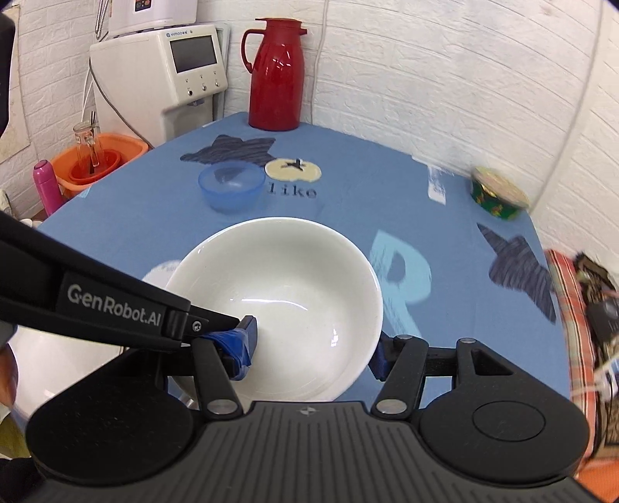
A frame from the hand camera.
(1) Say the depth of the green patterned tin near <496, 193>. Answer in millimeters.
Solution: 519 millimeters
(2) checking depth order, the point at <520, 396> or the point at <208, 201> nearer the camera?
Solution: The point at <520, 396>
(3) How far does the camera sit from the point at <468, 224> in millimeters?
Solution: 500 millimeters
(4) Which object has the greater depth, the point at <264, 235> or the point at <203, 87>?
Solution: The point at <203, 87>
